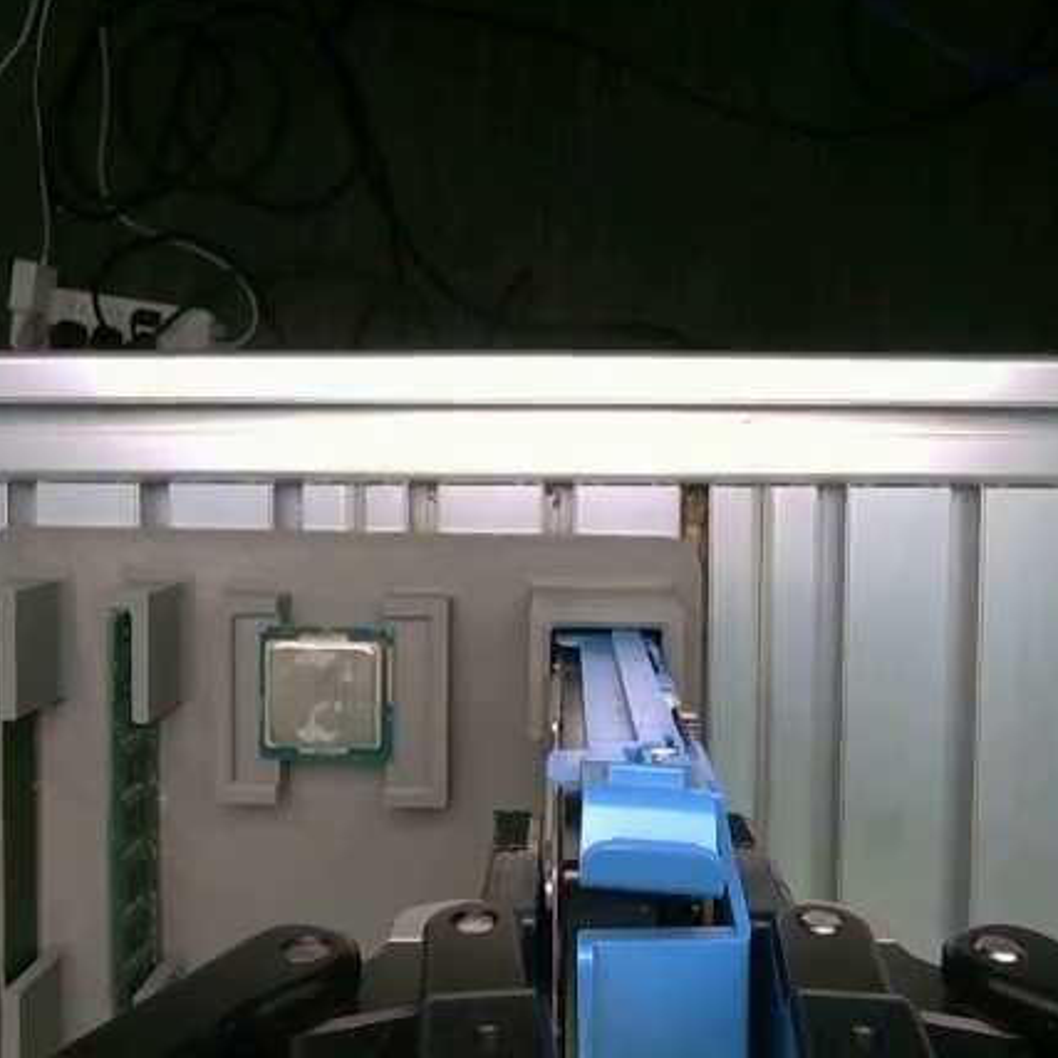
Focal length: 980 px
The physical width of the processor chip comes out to 3.4 cm.
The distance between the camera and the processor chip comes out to 26.9 cm.
